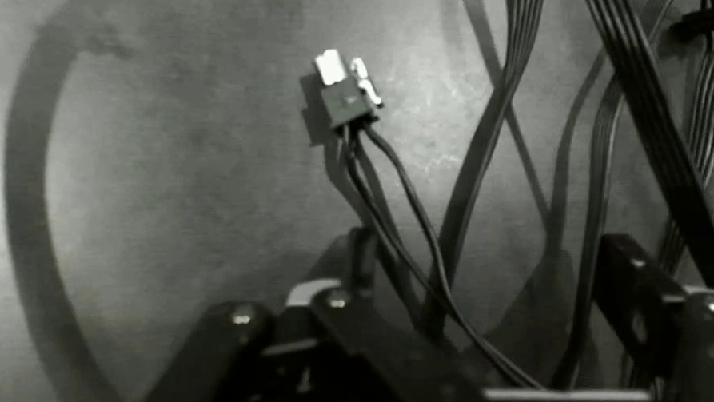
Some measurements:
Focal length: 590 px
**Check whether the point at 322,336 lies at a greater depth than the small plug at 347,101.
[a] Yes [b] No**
[b]

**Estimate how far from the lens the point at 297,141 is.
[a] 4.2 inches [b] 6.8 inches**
[b]

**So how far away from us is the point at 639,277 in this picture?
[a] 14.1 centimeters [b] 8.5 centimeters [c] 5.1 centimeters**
[a]

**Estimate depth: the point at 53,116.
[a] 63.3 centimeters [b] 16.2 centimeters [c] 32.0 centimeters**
[b]

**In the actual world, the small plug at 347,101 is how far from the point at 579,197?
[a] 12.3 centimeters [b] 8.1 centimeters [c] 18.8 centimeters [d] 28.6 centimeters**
[b]

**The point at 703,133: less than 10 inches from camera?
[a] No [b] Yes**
[b]

